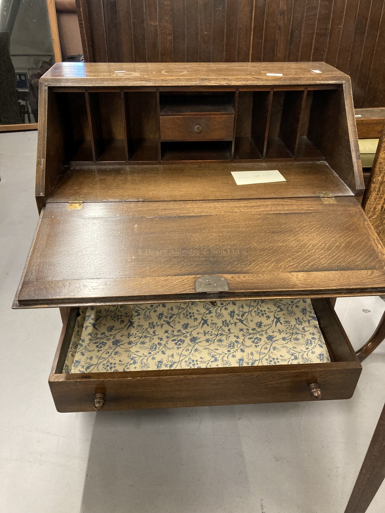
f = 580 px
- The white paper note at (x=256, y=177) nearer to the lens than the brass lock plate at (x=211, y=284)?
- No
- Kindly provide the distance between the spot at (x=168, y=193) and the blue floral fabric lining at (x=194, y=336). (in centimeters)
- Approx. 35.2 centimeters
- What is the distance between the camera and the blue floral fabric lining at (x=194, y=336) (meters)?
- Approx. 1.388 meters
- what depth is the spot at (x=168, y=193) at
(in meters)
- Approx. 1.293 meters
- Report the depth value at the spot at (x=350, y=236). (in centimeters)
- Approx. 118.6 centimeters
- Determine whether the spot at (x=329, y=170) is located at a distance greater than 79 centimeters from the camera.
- Yes
